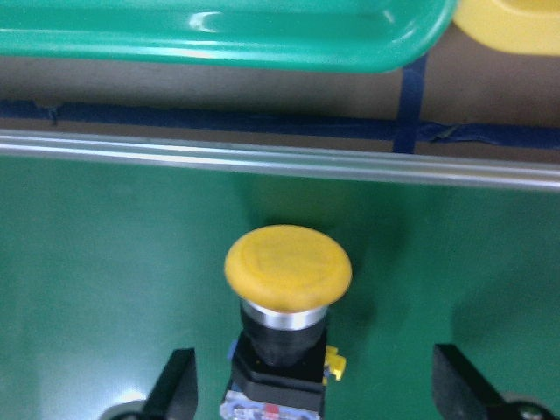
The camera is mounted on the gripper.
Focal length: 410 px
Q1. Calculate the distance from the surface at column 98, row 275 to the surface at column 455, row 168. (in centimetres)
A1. About 14.3 centimetres

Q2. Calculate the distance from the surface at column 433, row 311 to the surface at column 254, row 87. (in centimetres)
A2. About 12.5 centimetres

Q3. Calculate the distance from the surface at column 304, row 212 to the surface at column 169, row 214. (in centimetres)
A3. About 5.0 centimetres

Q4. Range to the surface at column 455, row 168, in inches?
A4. About 5.3 inches

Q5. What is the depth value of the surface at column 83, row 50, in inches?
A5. About 6.6 inches

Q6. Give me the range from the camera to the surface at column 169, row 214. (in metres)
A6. About 0.151 metres

